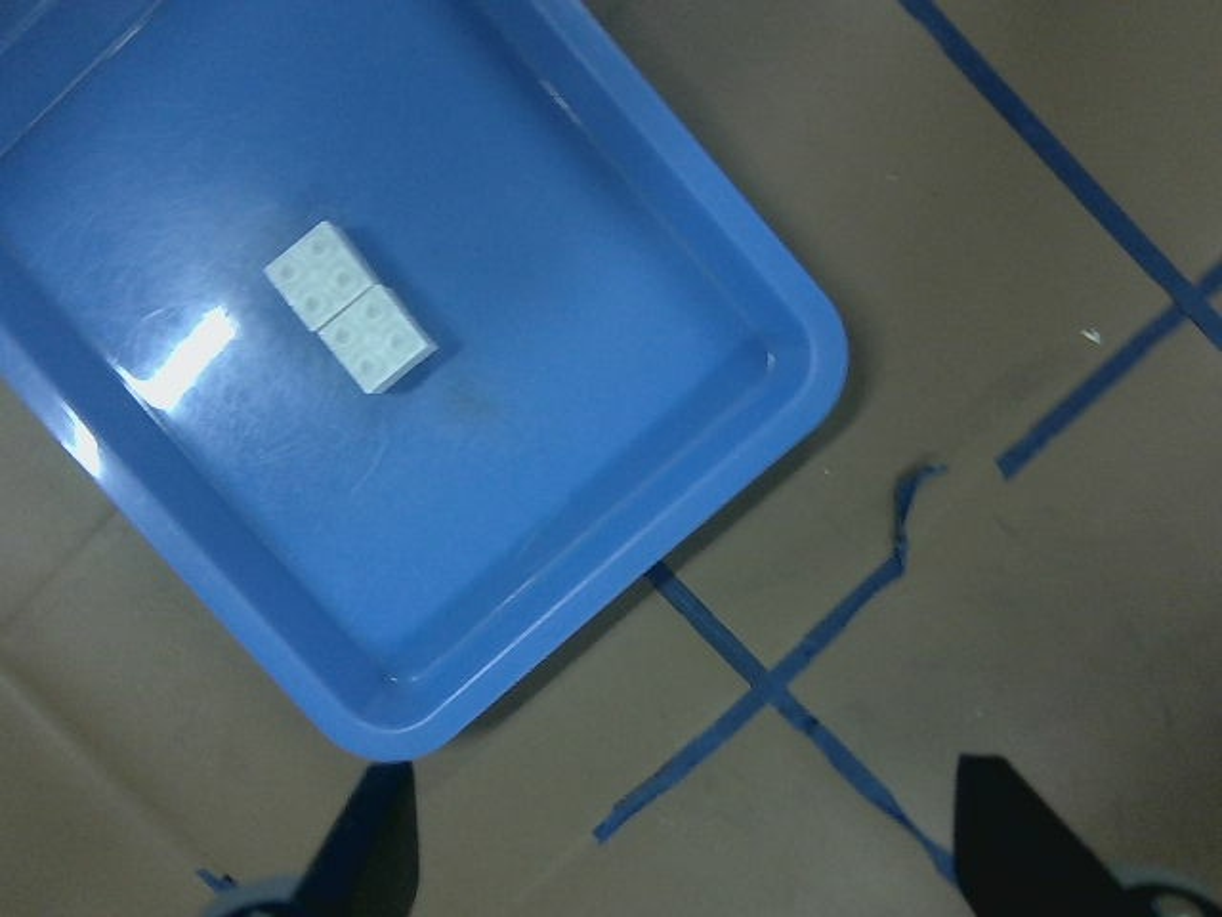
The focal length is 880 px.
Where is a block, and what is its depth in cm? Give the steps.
Location: (375, 339)
Edge pixels: (349, 305), (404, 374)
Apparent size = √((404 - 349)² + (374 - 305)²) = 88 px
Actual size ≈ 3.5 cm
Distance from the camera = focal length · actual size / apparent size = 880 · 3.5 / 88 = 35.0 cm
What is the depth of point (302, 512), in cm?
38.2
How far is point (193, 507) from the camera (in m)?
0.37
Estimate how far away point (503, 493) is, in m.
0.38
